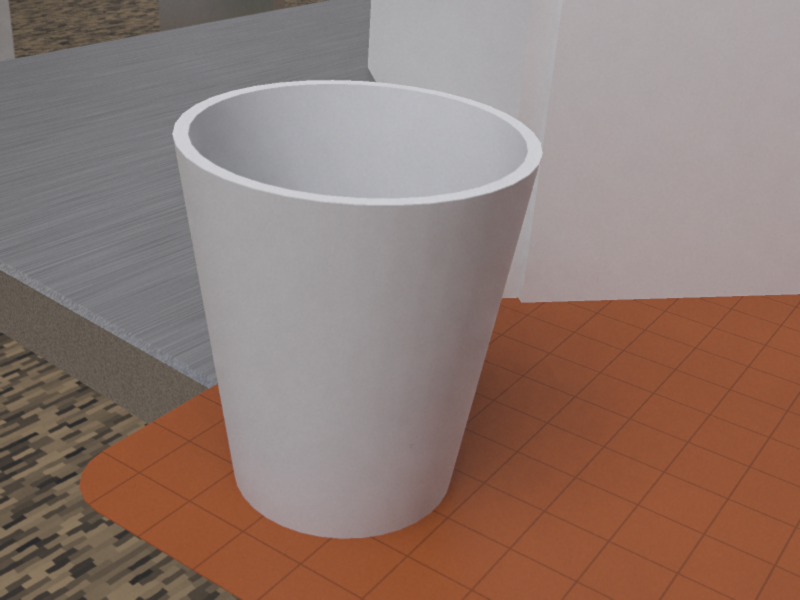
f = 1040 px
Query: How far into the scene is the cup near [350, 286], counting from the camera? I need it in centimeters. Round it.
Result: 19 cm
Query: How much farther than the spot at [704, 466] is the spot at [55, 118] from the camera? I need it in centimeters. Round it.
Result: 20 cm
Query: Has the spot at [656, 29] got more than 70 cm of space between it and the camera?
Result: no
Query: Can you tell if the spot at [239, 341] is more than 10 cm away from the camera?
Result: yes
